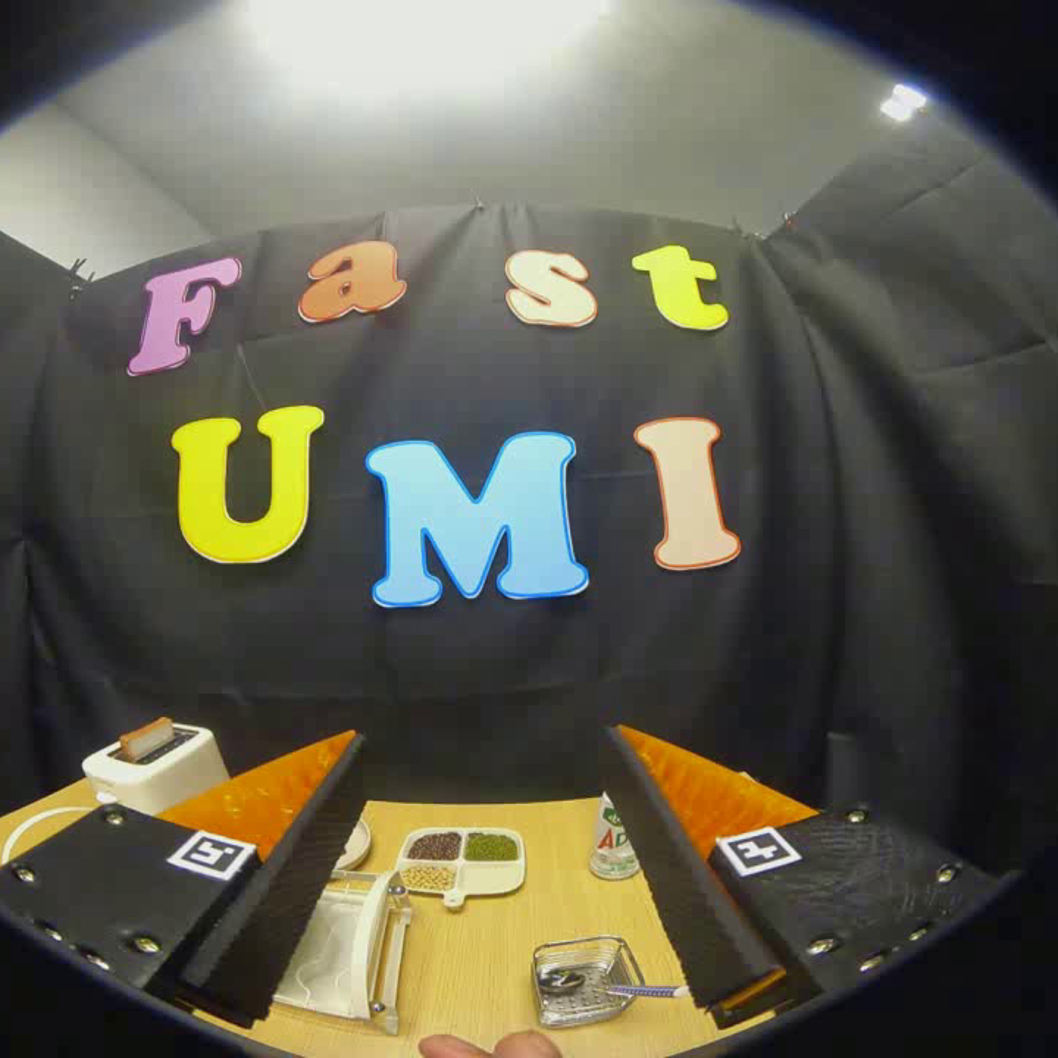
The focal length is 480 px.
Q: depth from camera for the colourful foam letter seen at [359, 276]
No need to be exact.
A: 77 cm
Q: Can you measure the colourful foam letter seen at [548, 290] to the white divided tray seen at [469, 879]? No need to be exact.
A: 106 cm
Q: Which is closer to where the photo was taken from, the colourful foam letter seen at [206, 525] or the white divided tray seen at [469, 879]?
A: the white divided tray
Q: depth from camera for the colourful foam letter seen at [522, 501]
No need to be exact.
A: 75 cm
